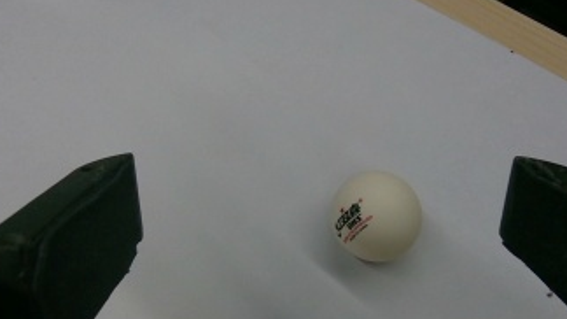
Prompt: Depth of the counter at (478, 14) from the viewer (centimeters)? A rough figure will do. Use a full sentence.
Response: The camera is separated from the counter at (478, 14) by 33 cm.

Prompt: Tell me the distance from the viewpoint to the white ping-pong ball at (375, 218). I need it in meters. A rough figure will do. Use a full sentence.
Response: In camera coordinates, the white ping-pong ball at (375, 218) has a depth of 0.15 m.

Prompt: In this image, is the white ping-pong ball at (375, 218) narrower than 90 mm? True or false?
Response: true

